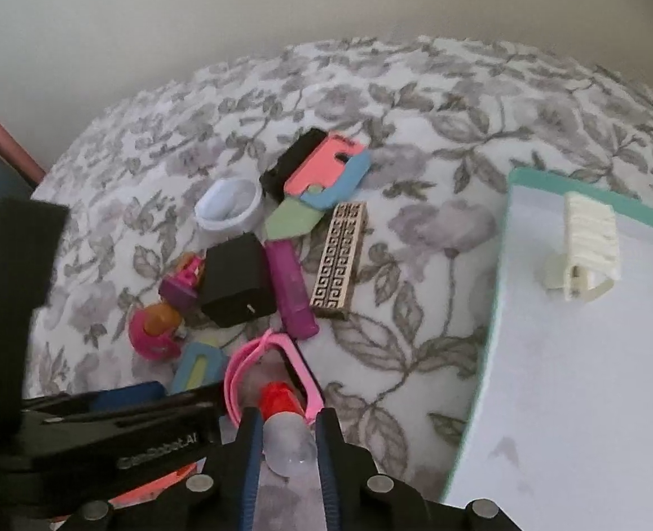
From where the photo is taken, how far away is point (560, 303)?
16.9 cm

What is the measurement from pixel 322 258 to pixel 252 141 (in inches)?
7.57

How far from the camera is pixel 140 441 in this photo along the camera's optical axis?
85 mm

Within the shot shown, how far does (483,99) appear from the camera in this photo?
28.4 cm

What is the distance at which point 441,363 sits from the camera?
0.574ft

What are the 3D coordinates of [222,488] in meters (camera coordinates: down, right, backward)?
(0.053, -0.024, -0.068)

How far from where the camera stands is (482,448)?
0.466 ft

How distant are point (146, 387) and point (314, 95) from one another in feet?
1.106

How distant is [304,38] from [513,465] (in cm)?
61.4

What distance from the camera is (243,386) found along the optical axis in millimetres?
195

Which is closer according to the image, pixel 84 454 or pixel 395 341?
pixel 84 454

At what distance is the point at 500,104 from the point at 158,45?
2.153 feet

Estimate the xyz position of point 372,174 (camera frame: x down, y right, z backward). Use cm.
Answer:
(-7.2, 3.7, -26.5)

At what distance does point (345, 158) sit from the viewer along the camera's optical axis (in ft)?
0.851

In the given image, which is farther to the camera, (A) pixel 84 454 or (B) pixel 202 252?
(B) pixel 202 252

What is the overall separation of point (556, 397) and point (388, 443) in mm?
95

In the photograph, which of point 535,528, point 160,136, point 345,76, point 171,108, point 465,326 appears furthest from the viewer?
point 171,108

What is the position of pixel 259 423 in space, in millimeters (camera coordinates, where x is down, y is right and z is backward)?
(52, -22, -104)

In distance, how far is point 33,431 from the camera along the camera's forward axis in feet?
0.216

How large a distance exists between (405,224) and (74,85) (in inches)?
40.05

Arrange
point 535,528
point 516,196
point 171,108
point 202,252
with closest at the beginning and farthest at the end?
point 535,528
point 516,196
point 202,252
point 171,108

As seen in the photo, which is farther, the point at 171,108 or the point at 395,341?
the point at 171,108

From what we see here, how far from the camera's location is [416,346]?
18.4 centimetres
